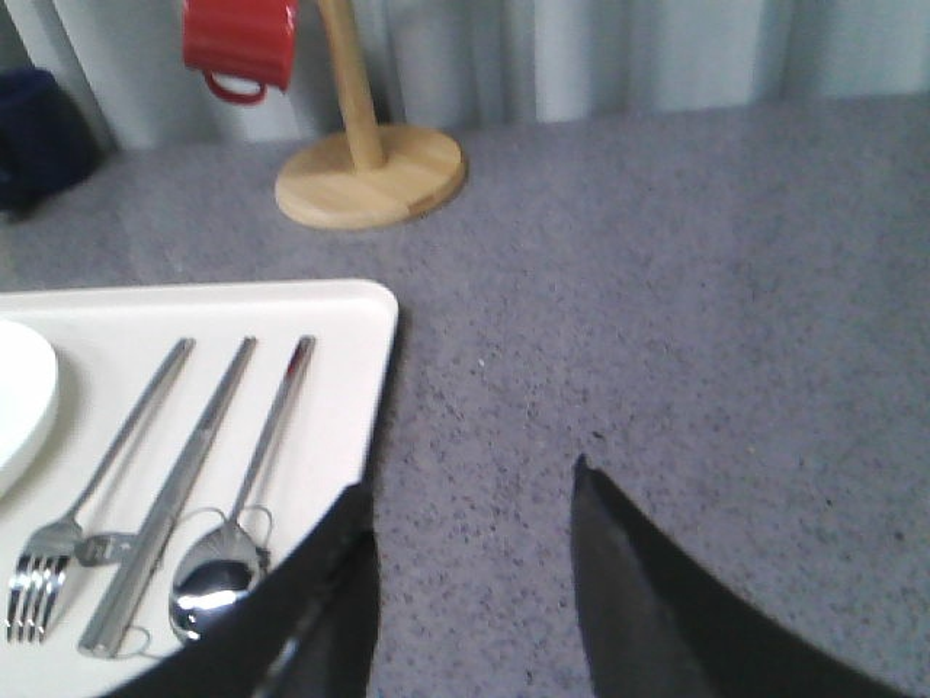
Q1. For a grab at the centre of this view, which way would the grab be too far relative to the tray at <111, 335>, right or left?
A1. right

Q2. Which direction of camera yaw, left or right, would take the tray at <111, 335> farther from the middle of the image?
A2. right

